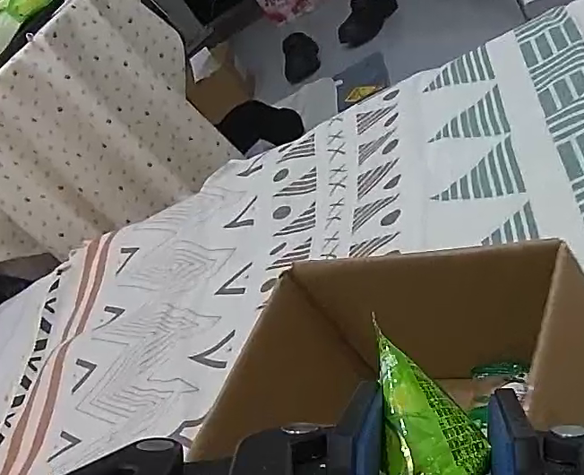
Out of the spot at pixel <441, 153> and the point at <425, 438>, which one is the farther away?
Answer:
The spot at pixel <441, 153>
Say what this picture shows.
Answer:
A gripper holds a shiny green item at an open cardboard box on a patterned white cloth.
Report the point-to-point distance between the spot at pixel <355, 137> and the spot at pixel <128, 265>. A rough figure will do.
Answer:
306 mm
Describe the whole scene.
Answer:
An open brown cardboard box sits on a white cloth printed with triangles, zigzags and stripes, and a shiny green item is held between dark gripper fingers at the box. Another green item lies inside the box. Beyond the cloth there is a grey floor with dark shoes and another brown box, next to a cream curtain or cloth with small dark spots.
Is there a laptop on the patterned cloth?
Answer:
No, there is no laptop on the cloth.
